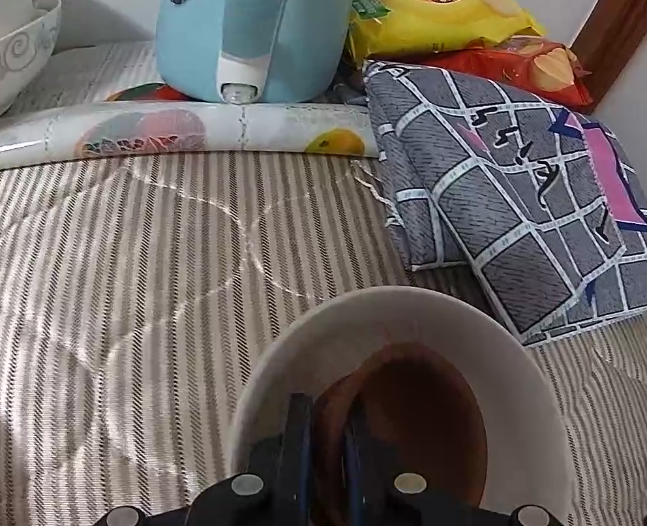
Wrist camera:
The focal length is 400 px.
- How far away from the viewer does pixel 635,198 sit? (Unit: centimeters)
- That's 27.4cm.
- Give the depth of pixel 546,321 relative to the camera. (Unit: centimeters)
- Roughly 16.3cm.
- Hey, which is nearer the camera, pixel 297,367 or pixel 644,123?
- I'd say pixel 297,367.
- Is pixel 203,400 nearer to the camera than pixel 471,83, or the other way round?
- The nearer one is pixel 203,400.
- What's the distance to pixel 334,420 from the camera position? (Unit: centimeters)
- About 10.2cm from the camera.
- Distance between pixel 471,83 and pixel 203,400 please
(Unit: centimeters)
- Roughly 24.5cm in a straight line.
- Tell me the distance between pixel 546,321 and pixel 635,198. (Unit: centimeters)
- The distance is about 22.4cm.
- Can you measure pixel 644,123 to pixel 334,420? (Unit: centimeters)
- 53.2cm or so.
